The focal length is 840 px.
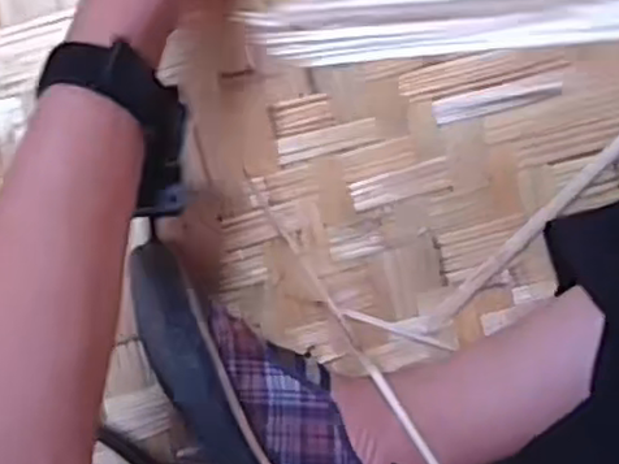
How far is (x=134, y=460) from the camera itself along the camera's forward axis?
56.2cm

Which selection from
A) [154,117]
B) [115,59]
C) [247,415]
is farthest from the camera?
[247,415]

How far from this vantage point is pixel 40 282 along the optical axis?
0.33 metres

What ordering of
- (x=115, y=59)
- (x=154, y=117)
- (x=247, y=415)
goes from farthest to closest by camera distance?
1. (x=247, y=415)
2. (x=154, y=117)
3. (x=115, y=59)

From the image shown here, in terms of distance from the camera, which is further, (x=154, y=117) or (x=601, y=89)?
(x=601, y=89)

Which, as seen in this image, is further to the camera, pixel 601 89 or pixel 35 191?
pixel 601 89

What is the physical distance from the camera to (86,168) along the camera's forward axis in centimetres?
35.1

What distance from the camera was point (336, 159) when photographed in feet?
1.74

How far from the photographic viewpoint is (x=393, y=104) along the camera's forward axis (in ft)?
1.71

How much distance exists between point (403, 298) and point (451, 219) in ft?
0.20

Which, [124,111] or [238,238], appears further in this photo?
[238,238]

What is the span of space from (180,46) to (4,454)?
286 mm

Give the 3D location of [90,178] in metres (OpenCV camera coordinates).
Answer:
(-0.092, -0.022, 0.351)

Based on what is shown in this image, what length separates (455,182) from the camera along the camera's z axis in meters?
0.54

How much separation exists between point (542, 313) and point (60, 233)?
0.30 m

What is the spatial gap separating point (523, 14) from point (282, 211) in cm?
27.0

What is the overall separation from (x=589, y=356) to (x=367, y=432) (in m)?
0.14

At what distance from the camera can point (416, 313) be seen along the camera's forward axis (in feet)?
1.81

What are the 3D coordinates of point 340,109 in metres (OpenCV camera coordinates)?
(0.019, -0.076, 0.522)

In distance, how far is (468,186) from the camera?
21.15 inches

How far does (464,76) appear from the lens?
0.52 m

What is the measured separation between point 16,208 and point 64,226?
0.066 ft

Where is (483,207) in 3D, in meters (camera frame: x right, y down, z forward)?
(0.111, -0.016, 0.540)
